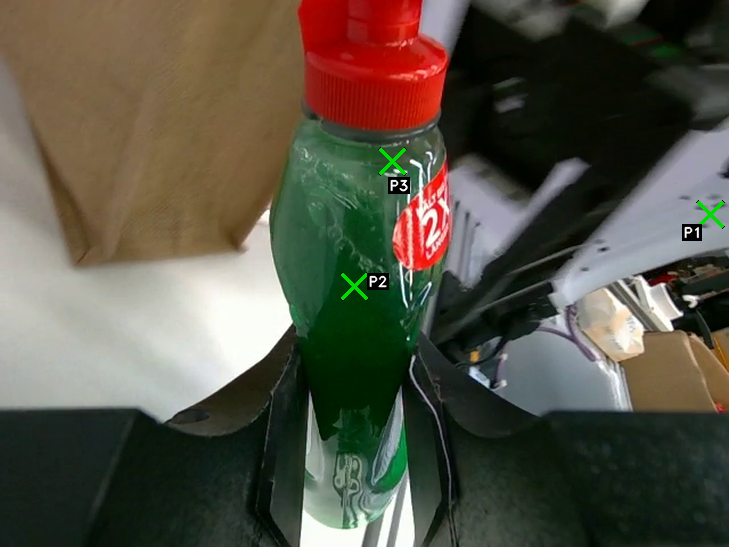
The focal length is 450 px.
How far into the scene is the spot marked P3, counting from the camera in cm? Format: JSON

{"estimate_cm": 9.0}

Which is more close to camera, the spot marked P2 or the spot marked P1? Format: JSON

{"estimate": "spot marked P2"}

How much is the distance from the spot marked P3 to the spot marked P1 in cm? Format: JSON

{"estimate_cm": 44.9}

